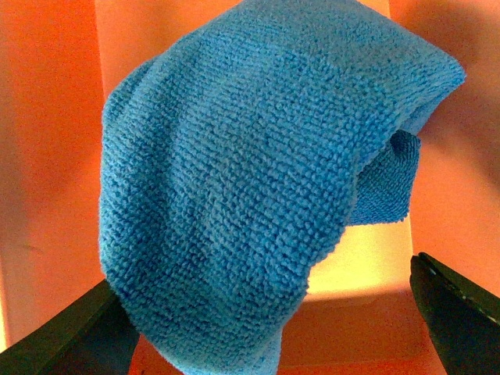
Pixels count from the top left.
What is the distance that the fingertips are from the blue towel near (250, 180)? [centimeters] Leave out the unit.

4.0

